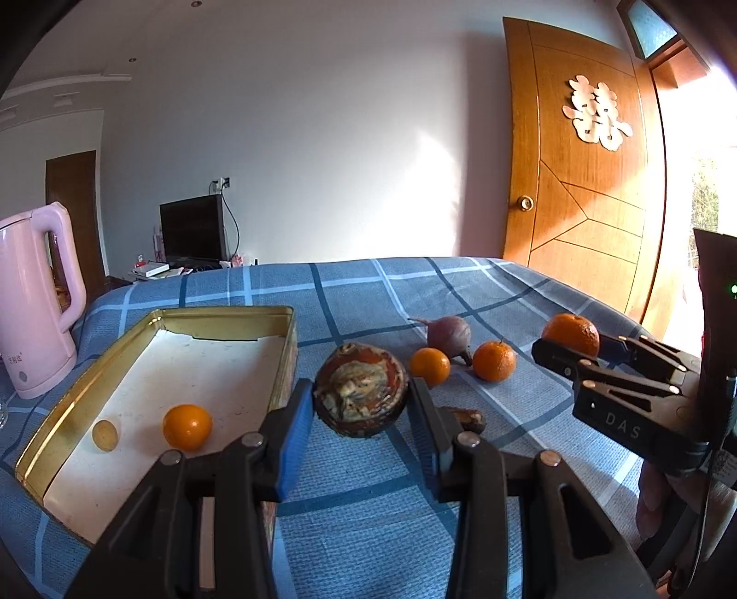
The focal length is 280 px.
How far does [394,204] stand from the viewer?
1271 millimetres

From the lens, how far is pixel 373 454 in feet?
0.627

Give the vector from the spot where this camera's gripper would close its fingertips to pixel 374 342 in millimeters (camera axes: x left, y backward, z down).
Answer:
(-17, -207, -2)

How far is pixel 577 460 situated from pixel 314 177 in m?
1.533

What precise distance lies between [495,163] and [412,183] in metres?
0.404

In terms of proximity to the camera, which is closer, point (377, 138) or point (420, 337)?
point (420, 337)

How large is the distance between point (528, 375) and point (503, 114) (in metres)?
1.223

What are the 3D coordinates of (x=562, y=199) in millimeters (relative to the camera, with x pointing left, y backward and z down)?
(-806, -839, -462)

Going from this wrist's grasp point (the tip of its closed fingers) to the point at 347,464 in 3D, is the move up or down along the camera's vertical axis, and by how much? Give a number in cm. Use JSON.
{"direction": "down", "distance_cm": 7.2}

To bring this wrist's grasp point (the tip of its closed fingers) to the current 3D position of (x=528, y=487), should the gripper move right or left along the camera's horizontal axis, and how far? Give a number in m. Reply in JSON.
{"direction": "right", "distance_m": 0.048}

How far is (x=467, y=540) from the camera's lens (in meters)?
0.043

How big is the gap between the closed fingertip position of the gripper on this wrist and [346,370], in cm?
2.6

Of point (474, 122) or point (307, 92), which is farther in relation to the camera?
point (307, 92)

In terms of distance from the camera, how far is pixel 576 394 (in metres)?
0.110

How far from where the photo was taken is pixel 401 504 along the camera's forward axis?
0.150 m

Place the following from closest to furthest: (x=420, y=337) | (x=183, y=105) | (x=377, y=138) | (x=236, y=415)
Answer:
(x=236, y=415)
(x=420, y=337)
(x=377, y=138)
(x=183, y=105)

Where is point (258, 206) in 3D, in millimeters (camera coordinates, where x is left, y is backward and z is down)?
(623, -1550, -665)

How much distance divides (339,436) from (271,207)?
62.40 inches

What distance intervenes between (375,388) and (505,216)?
126.8 centimetres

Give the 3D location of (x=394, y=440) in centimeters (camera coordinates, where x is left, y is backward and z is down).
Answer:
(-2.6, -20.3, 9.8)

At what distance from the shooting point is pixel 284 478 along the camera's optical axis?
2.61 inches

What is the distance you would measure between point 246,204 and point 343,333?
5.195ft

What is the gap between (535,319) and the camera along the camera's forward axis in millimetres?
376

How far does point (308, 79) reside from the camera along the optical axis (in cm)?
112.9

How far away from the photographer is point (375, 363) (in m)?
0.111

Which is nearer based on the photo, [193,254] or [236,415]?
[236,415]

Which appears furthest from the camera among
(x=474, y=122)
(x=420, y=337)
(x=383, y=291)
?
(x=474, y=122)
